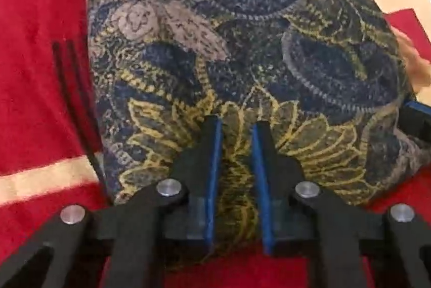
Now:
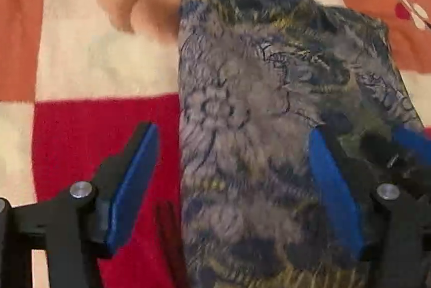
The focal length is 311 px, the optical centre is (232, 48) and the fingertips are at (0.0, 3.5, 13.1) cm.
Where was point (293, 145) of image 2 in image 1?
out of view
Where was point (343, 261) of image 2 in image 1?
[279, 92]
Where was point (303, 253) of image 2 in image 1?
[231, 76]
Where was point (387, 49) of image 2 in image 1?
out of view
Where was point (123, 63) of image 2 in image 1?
out of view
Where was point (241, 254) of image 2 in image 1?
[159, 60]
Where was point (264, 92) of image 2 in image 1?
out of view
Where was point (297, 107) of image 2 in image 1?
out of view
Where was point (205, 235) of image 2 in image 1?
[114, 42]
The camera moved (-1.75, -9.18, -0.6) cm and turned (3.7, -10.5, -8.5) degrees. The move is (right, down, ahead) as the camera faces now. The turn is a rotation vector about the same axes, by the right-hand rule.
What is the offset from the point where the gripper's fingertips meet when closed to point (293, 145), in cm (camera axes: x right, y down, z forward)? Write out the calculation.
Match in image 1: out of view, so can't triangulate
Depth by eye ≈ 17.6 cm
Right of the camera ≈ 3.6 cm
Down from the camera ≈ 5.7 cm
Offset = (right, down, depth) − fingertips = (3.6, 5.7, 17.6) − (0.0, 3.5, 13.1) = (3.6, 2.2, 4.5) cm
If I closed now, would that point be between the fingertips? no
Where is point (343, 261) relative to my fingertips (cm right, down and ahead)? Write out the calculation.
Match in image 1: (279, 92)
Lens distortion: too large to triangulate
Depth by eye ≈ 13.5 cm
Right of the camera ≈ 6.2 cm
Down from the camera ≈ 11.8 cm
Offset = (right, down, depth) − fingertips = (6.2, 11.8, 13.5) − (0.0, 3.5, 13.1) = (6.2, 8.3, 0.4) cm
If I closed now, would that point be between the fingertips? no
